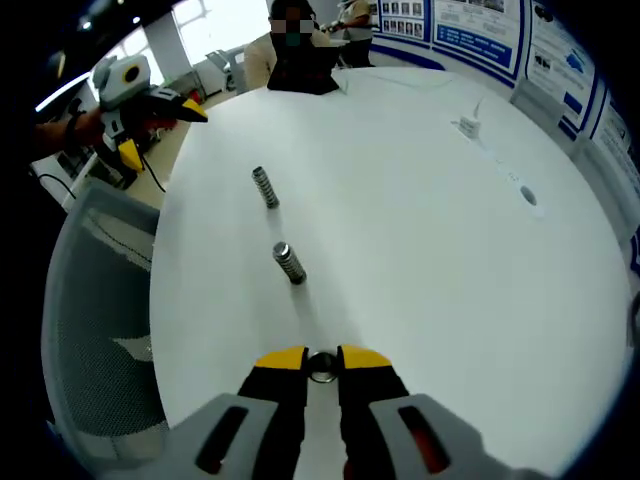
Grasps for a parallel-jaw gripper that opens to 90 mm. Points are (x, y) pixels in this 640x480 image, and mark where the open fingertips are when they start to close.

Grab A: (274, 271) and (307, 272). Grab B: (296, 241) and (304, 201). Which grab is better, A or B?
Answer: A

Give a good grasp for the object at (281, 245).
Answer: [[272, 278], [310, 255]]

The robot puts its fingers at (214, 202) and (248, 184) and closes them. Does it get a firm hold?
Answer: No

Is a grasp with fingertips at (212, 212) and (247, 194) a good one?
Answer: No

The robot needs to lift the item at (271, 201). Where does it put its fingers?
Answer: [[251, 197], [280, 183]]

